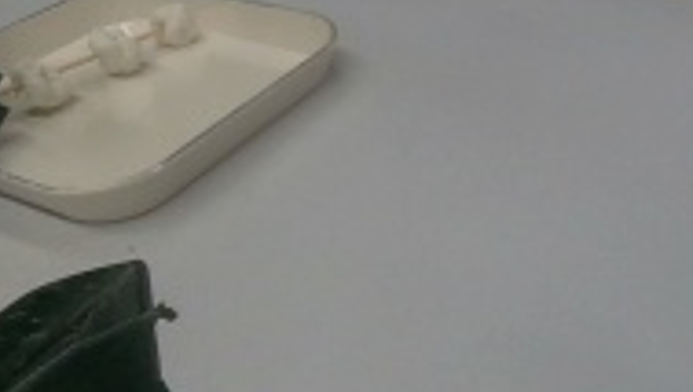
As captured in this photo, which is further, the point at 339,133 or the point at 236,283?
the point at 339,133

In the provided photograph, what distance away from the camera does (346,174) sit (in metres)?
0.295

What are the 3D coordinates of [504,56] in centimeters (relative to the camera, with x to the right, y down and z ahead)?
(7.2, -6.3, 35.7)

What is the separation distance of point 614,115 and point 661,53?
61mm

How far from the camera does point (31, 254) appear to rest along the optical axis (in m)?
0.279

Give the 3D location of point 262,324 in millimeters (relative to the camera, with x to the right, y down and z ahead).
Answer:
(-24, 38, 237)

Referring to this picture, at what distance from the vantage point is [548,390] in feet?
0.661

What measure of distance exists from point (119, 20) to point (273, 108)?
0.142m

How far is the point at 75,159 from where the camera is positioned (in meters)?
0.325

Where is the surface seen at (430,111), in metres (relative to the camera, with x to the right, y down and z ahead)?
(0.035, -0.034, 0.324)

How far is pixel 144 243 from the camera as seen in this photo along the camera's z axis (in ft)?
0.906

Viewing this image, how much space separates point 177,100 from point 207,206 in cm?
8.2

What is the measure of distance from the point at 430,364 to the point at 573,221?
0.250 ft

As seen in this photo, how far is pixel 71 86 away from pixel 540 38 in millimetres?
211

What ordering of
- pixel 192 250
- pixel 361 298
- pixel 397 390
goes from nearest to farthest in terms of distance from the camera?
pixel 397 390 → pixel 361 298 → pixel 192 250

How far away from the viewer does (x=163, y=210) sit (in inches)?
11.45

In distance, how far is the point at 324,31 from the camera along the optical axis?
1.188ft

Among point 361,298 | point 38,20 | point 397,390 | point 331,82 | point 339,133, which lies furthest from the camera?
point 38,20

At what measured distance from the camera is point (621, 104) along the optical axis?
312mm

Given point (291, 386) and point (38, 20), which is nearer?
point (291, 386)

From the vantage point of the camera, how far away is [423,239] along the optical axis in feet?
0.851

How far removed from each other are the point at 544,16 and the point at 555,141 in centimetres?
11.6

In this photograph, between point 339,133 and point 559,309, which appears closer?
point 559,309
